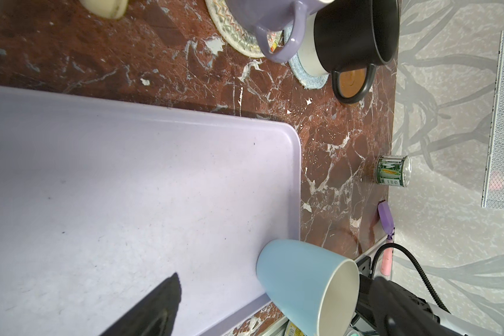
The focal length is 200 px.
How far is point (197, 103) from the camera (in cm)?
19.2
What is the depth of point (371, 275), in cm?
51.4
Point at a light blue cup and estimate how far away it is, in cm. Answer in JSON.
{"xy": [302, 283], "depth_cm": 19.3}
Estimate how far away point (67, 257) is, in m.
0.14
